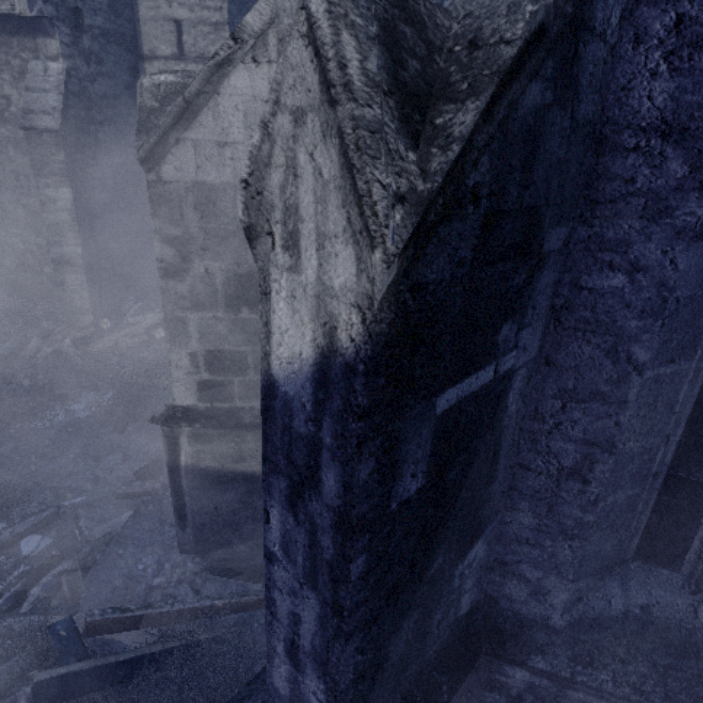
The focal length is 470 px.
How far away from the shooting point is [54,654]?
4569 millimetres

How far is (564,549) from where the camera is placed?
2596mm

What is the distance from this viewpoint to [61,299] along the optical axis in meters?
10.8

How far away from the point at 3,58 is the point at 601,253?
44.9 ft

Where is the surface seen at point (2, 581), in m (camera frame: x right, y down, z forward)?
(-3.85, 2.53, 5.46)

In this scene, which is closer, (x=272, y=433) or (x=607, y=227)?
(x=272, y=433)

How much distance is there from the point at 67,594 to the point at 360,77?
6373mm

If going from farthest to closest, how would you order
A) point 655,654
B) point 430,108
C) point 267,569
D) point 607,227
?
point 655,654
point 267,569
point 607,227
point 430,108

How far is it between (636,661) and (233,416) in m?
3.73

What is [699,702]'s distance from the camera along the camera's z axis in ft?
8.33

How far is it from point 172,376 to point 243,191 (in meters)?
3.71

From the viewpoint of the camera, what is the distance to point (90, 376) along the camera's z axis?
9.71 meters

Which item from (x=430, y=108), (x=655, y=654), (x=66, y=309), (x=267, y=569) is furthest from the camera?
(x=66, y=309)

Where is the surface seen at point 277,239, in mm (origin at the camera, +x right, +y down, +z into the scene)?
(-219, -336, 1384)

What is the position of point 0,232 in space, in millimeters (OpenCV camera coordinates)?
(-9236, -3184, 12614)

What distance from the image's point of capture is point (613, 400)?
2.18 metres

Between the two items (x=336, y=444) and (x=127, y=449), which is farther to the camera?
(x=127, y=449)

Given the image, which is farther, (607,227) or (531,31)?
(607,227)

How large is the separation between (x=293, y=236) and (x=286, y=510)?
104cm

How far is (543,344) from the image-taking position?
7.15 feet

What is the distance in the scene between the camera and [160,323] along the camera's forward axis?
11425 mm

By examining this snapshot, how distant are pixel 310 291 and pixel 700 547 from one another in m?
2.75

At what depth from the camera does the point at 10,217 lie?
40.3 ft
